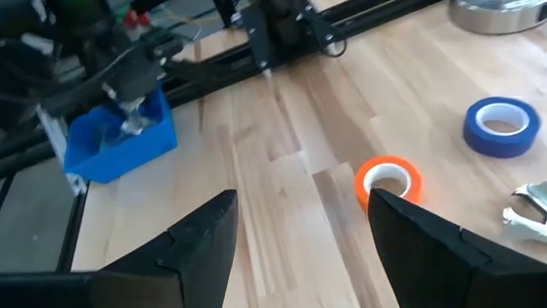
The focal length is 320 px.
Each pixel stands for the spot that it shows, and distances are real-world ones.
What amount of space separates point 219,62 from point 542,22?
0.463 meters

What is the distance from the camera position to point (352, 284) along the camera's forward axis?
28.4cm

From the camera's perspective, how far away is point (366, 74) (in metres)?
0.440

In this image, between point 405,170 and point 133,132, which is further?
point 133,132

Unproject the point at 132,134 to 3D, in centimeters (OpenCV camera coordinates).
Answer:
(-21.7, -3.0, 48.8)

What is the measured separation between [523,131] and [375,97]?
16.5 cm

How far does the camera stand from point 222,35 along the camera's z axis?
630 mm

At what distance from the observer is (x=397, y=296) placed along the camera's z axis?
0.088 metres

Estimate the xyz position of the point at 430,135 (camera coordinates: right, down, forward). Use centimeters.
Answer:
(17.6, -2.1, 35.1)

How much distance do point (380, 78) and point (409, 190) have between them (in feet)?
0.626

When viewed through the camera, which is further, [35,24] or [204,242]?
[35,24]

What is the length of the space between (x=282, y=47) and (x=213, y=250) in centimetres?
46.6

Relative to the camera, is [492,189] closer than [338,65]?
Yes

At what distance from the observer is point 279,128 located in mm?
430

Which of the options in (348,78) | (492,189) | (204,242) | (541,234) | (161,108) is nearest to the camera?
(204,242)

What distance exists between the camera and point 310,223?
332 mm

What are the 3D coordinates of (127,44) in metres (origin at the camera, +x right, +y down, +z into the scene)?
(-0.169, -0.128, 0.366)

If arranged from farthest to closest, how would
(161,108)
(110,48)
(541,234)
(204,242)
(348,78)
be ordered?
(161,108) > (348,78) > (110,48) > (541,234) > (204,242)

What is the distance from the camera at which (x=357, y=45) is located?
0.484 metres

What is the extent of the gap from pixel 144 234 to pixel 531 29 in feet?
1.824

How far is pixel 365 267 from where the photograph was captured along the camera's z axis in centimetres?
28.9

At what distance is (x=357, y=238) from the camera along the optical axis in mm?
308

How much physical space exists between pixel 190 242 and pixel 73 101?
36.8 centimetres
